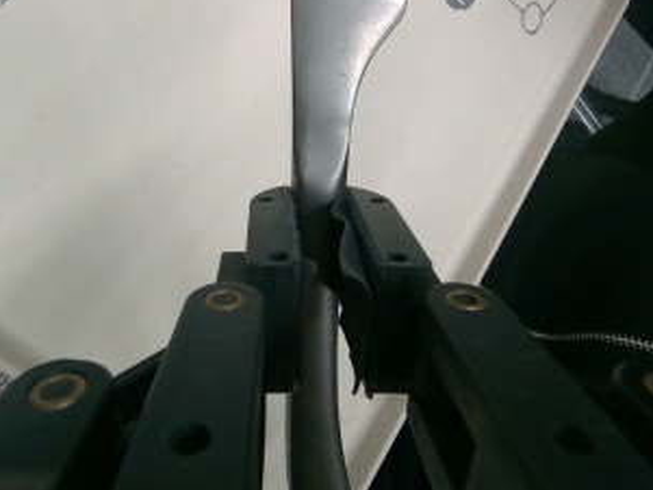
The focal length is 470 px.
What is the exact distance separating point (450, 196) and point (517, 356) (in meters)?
0.182

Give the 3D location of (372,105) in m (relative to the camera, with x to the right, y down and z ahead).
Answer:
(0.021, -0.065, 0.222)

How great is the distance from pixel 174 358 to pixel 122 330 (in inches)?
4.39

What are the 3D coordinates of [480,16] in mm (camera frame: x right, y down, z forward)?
(82, -123, 262)

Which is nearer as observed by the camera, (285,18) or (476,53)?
(285,18)

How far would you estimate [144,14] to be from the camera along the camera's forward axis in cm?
17.4

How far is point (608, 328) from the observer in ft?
0.836

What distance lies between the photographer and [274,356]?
83 millimetres

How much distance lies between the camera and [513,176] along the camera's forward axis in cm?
25.7

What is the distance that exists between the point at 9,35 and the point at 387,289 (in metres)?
0.159

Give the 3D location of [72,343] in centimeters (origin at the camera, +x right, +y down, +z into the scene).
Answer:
(-8.6, 3.3, 15.1)

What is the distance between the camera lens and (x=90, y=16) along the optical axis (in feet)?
0.539

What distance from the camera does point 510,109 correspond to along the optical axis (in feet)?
0.872

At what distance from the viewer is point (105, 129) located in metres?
0.163

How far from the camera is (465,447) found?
6.8 cm

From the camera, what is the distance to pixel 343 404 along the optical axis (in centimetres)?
20.0

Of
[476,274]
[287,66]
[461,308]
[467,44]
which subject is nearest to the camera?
[461,308]

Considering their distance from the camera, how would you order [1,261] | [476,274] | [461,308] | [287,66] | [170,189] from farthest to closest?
[476,274]
[287,66]
[170,189]
[1,261]
[461,308]

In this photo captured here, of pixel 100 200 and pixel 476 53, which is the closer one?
pixel 100 200

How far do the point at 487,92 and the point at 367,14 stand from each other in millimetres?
188

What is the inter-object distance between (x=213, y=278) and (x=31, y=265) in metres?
0.063

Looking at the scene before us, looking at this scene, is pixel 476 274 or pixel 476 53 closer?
pixel 476 274

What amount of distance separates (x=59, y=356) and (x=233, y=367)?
0.394ft
